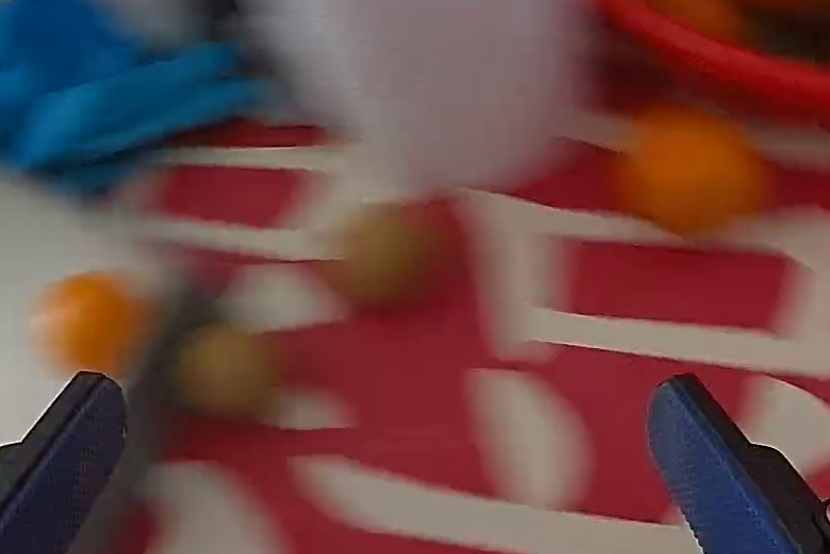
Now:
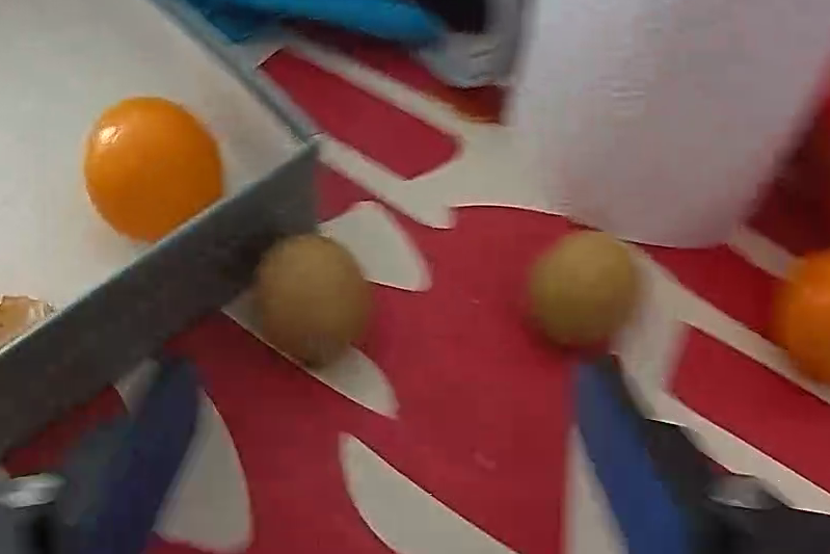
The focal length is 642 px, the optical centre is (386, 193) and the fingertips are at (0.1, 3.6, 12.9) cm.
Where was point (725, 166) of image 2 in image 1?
[510, 86]
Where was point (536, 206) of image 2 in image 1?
[381, 195]
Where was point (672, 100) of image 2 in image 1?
[412, 74]
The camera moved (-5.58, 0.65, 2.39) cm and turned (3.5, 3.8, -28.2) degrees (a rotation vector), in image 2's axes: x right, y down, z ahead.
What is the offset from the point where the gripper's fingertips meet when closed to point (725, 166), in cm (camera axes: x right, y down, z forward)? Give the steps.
Match in image 1: (510, 86)
Lens distortion: too large to triangulate
Depth ≈ 14.1 cm
Right of the camera ≈ 8.3 cm
Down from the camera ≈ -0.7 cm
Offset = (right, down, depth) - fingertips = (8.3, -0.7, 14.1) - (0.1, 3.6, 12.9) = (8.2, -4.3, 1.2) cm
If I closed now, would that point be between the fingertips? no
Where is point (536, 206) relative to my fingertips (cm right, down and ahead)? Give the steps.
Match in image 1: (381, 195)
Lens distortion: small
Corrected for the turn = (381, 195) rotated by (-3.5, -3.8, 28.2) degrees = (330, 220)
Disparity in x = 330 - 536 = -206 px
Pixels from centre = 330 - 386 = -56 px
Depth = (focal length × move right - pixels from centre × move ahead) / disparity = (642 × (-5.58) - (-56) × 2.39) / (-206) = (-3582.36 - (-133.84)) / (-206) = -3448.52 / (-206) = 16.7 cm
Right of the camera = (x - centre x) × depth / focal length = (536 - 386) × 16.7 / 642 = 3.9 cm
Down from the camera = (y - centre y) × depth / focal length = (206 - 193) × 16.7 / 642 = 0.3 cm
Offset = (right, down, depth) - fingertips = (3.9, 0.3, 16.7) - (0.1, 3.6, 12.9) = (3.8, -3.3, 3.8) cm
If I closed now, would that point be between the fingertips? no
